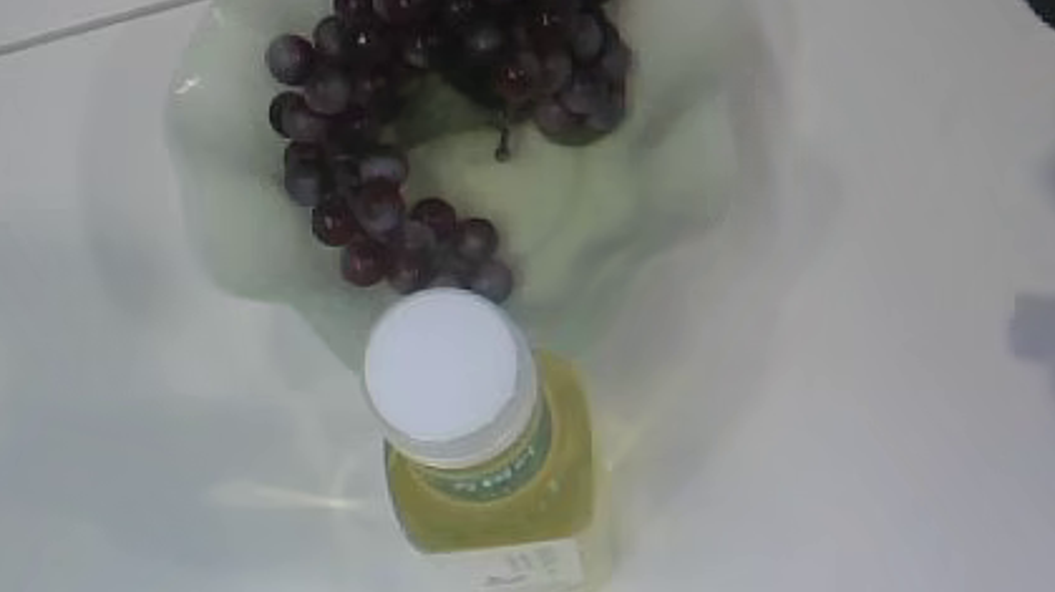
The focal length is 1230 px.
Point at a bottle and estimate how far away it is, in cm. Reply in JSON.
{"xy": [494, 479], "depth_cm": 31.9}
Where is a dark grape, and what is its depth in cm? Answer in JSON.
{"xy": [366, 260], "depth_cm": 48.9}
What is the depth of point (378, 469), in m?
0.497
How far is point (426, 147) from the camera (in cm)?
51.8
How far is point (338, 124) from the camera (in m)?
0.489
